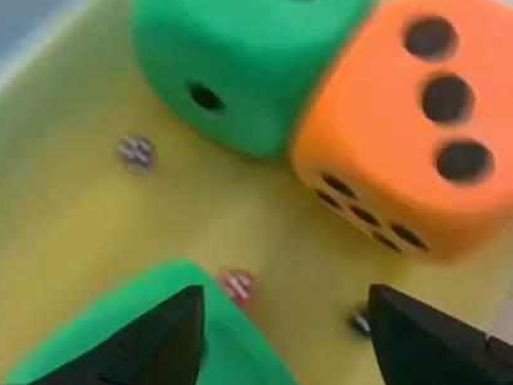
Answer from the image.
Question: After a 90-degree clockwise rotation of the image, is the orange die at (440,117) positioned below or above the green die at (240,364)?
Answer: Below

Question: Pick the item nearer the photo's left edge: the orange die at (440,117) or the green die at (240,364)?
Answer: The green die

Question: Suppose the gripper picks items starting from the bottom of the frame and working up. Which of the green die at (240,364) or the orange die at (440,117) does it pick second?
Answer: The orange die

